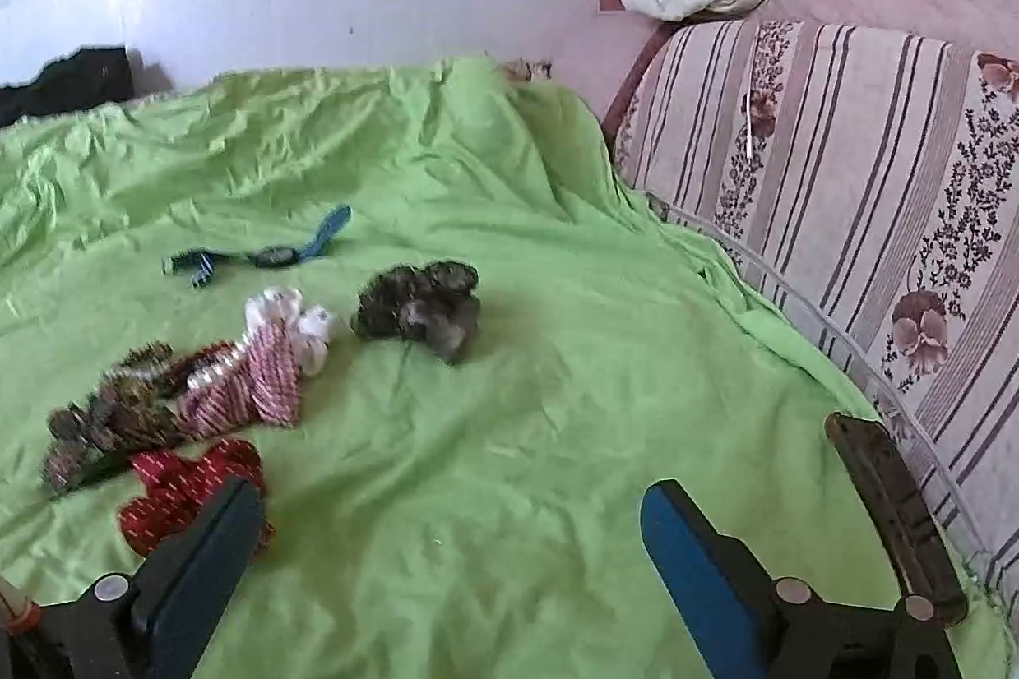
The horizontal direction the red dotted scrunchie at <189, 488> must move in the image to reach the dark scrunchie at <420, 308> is right.
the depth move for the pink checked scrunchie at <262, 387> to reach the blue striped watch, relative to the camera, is farther
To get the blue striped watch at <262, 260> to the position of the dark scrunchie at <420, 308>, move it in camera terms 17.9cm right, 6.4cm down and 16.2cm back.
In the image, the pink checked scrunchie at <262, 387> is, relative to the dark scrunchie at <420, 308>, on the left.
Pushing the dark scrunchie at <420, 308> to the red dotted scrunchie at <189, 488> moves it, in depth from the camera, closer
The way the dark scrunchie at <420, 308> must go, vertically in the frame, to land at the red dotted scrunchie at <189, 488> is down.
